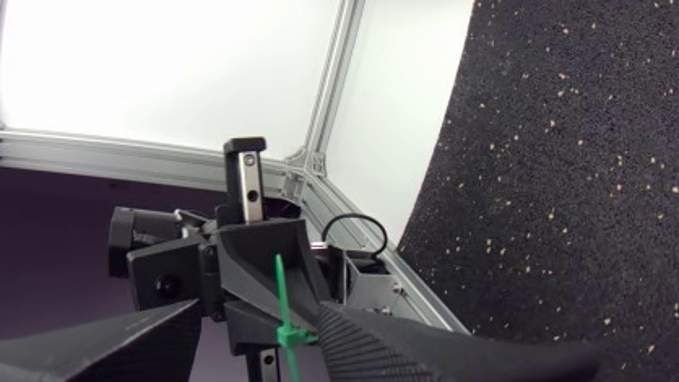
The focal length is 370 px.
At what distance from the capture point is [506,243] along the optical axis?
367mm

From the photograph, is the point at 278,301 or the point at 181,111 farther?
the point at 181,111

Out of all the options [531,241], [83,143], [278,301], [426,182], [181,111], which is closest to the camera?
[278,301]

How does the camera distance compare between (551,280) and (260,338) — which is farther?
(551,280)

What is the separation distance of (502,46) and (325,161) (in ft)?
1.610

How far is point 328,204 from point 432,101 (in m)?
0.285

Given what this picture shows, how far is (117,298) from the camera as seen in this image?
60.45 inches

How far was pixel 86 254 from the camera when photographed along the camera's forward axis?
1.693 m

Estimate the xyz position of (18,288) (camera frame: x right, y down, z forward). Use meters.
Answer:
(-1.547, 0.472, 1.256)

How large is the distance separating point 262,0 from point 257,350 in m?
0.693

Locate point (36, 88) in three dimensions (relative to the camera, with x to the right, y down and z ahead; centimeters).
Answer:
(-60.1, -22.7, 54.5)

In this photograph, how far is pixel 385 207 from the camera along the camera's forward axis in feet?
1.935

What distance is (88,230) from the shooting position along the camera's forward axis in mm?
1884

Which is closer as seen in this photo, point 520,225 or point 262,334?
point 262,334

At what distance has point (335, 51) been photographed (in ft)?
2.441

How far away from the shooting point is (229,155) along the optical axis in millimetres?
200

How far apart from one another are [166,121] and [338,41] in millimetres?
398

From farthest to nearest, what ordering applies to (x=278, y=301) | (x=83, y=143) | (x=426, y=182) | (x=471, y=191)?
(x=83, y=143) > (x=426, y=182) > (x=471, y=191) > (x=278, y=301)

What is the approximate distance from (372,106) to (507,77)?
0.308 meters

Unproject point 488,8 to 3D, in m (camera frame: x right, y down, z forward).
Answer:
(0.201, -0.230, 0.407)

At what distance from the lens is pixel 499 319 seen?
353 millimetres

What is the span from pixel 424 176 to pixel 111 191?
268.0 cm

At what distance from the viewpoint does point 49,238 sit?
1.665 m
